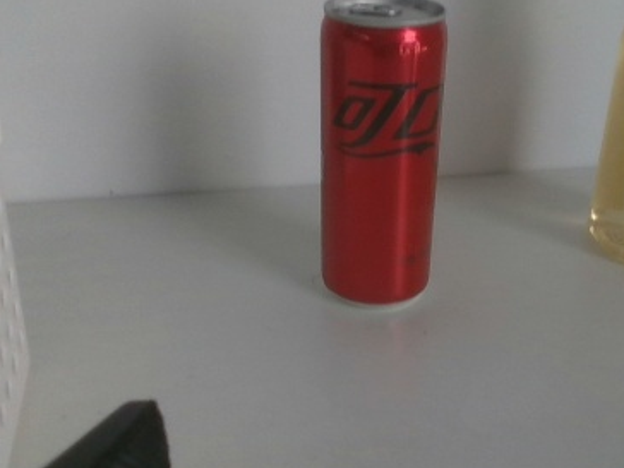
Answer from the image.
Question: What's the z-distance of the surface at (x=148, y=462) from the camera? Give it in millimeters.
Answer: It's roughly 112 millimeters from the lens.

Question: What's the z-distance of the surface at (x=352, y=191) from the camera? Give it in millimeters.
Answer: It's roughly 373 millimeters from the lens.

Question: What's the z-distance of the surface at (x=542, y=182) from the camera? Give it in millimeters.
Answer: It's roughly 546 millimeters from the lens.

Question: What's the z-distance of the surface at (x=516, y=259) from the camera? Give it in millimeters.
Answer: It's roughly 451 millimeters from the lens.

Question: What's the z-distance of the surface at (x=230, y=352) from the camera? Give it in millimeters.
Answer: It's roughly 378 millimeters from the lens.

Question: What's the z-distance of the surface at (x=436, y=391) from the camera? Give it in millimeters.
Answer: It's roughly 345 millimeters from the lens.

